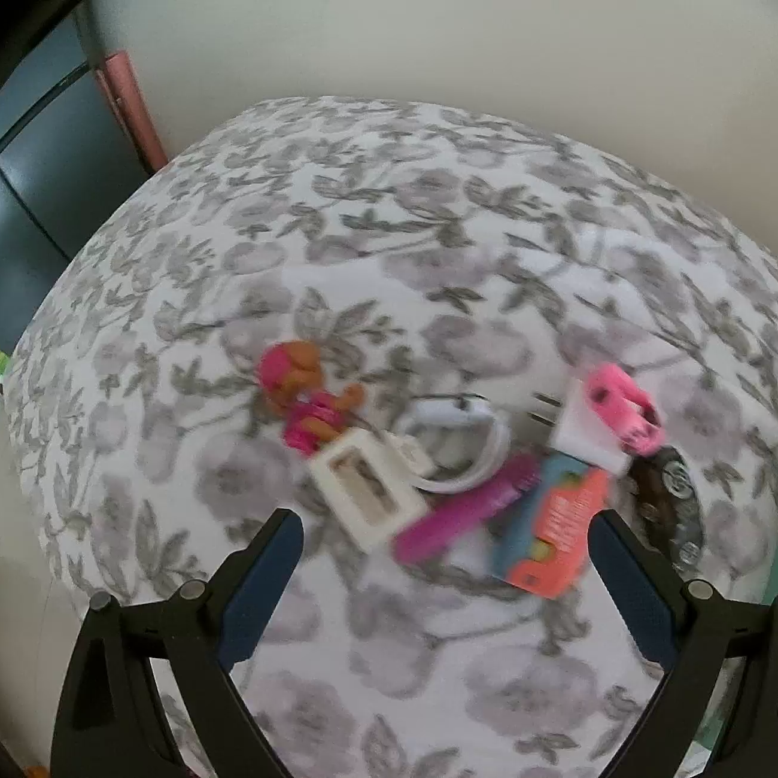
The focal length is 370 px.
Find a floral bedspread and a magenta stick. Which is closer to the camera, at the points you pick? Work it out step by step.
Floral bedspread: at (446, 249), depth ~ 23.3 cm
Magenta stick: at (462, 511), depth ~ 16.9 cm
Depths: 16.9 < 23.3
Closer: magenta stick
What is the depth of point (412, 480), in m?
0.170
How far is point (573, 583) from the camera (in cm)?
16.9
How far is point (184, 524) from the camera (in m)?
0.182
